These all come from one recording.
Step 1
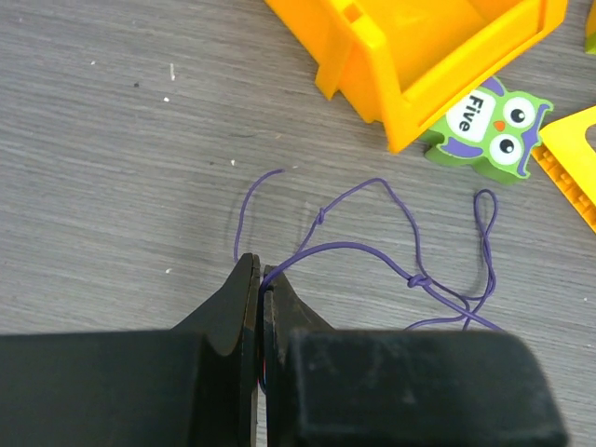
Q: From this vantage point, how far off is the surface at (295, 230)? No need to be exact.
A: 233 mm
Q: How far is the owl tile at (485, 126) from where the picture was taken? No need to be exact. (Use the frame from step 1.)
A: 229 mm
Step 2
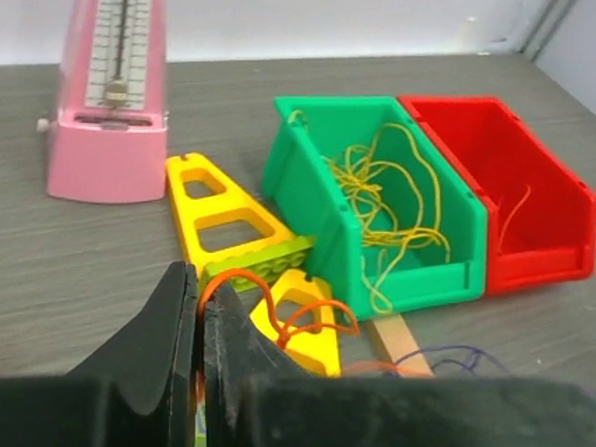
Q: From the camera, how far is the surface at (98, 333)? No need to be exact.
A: 378 mm
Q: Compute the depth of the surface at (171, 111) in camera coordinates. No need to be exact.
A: 563 mm
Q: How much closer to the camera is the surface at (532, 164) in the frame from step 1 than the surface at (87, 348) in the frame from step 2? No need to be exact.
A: 120 mm
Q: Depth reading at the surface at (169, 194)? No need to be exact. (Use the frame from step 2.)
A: 478 mm
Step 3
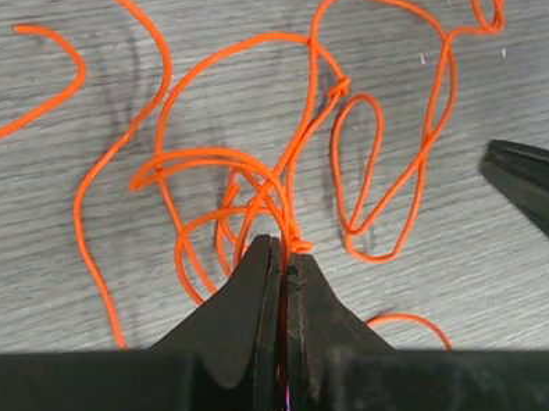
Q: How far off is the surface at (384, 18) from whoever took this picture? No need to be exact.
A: 189 mm
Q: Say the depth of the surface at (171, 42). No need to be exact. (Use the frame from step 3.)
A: 167 mm
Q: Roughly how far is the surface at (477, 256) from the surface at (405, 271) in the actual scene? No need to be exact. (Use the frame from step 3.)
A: 33 mm
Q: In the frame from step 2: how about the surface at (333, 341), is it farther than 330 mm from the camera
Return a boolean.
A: true
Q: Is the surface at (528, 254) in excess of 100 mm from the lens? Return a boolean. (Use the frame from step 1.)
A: true
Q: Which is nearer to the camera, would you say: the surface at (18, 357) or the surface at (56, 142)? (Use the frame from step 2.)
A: the surface at (18, 357)
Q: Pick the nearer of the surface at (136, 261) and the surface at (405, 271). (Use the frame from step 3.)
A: the surface at (136, 261)
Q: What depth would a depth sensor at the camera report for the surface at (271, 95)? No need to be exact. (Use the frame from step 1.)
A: 240 mm
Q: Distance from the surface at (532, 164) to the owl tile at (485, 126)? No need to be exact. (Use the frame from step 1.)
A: 45 mm
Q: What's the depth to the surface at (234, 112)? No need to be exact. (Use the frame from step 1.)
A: 238 mm
